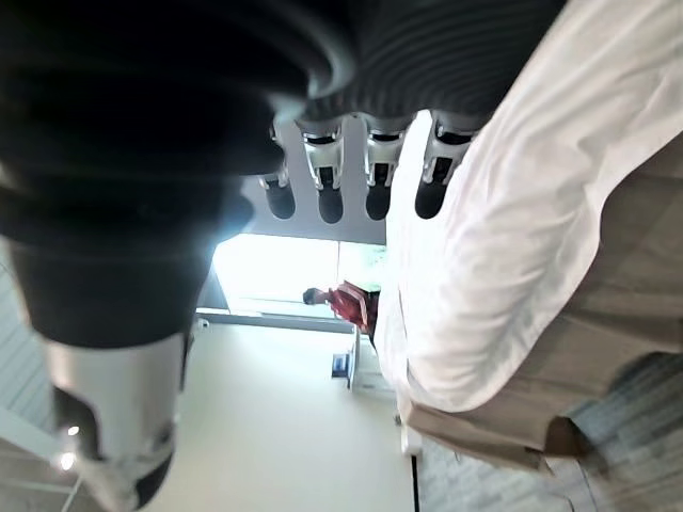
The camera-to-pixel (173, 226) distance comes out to 63 mm.
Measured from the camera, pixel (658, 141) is 290 mm away.
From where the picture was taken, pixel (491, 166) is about 432 mm away.
